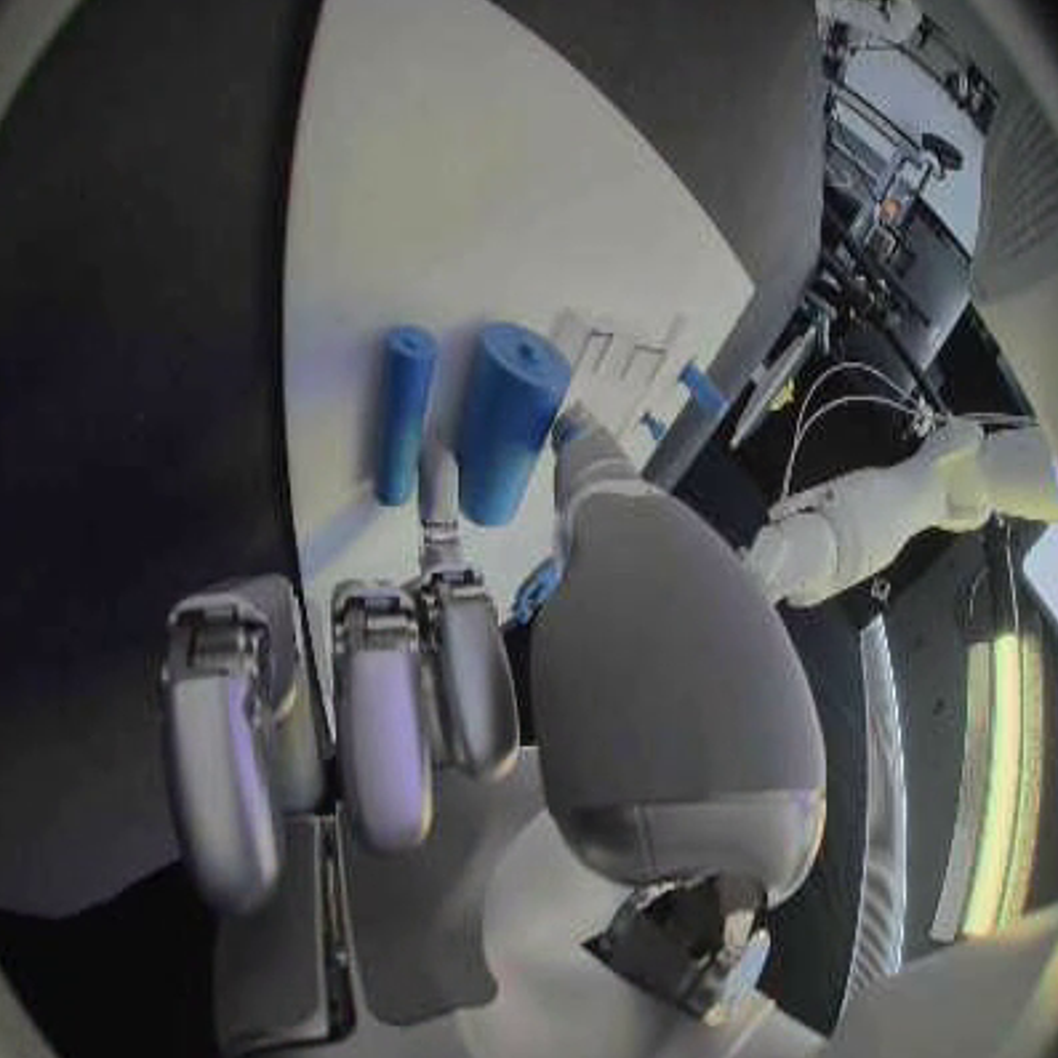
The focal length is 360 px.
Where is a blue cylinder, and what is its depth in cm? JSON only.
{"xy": [515, 387], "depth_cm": 10.6}
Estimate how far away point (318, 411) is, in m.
0.09
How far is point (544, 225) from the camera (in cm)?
10.1
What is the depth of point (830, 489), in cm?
35.7
